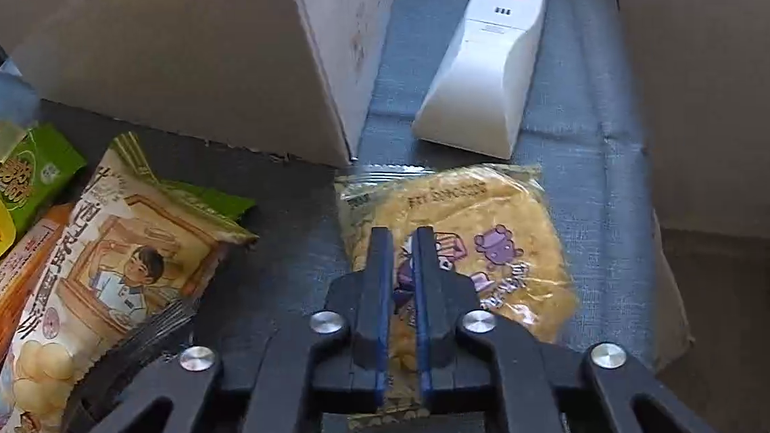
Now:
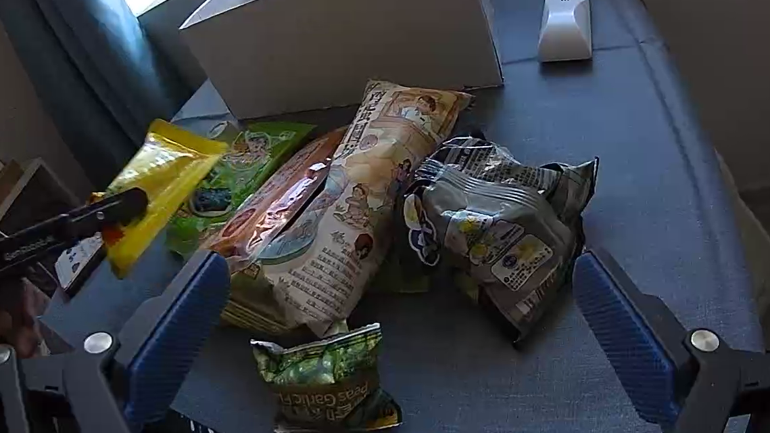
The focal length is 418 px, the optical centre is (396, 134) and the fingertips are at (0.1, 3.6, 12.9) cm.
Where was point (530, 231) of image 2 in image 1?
out of view
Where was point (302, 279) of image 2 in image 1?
out of view
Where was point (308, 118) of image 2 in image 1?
[91, 142]
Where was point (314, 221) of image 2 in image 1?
out of view
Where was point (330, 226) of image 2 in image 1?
out of view
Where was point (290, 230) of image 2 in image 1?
out of view
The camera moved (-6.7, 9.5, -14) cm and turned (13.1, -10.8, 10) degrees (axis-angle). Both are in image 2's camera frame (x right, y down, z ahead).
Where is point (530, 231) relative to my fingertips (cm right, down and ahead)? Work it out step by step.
Same point in image 1: out of view, so can't triangulate
Depth by eye: about 17.1 cm
Right of the camera: about 5.8 cm
Down from the camera: about 4.2 cm
Offset = (right, down, depth) - fingertips = (5.8, 4.2, 17.1) - (0.1, 3.6, 12.9) = (5.7, 0.6, 4.2) cm
Would closing now pinch that exact spot? no
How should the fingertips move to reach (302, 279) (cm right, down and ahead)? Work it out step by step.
Same point in image 1: out of view, so can't triangulate
Depth by eye: about 17.3 cm
Right of the camera: about -4.2 cm
Down from the camera: about 6.4 cm
Offset = (right, down, depth) - fingertips = (-4.2, 6.4, 17.3) - (0.1, 3.6, 12.9) = (-4.3, 2.8, 4.4) cm
Would closing now pinch that exact spot? no
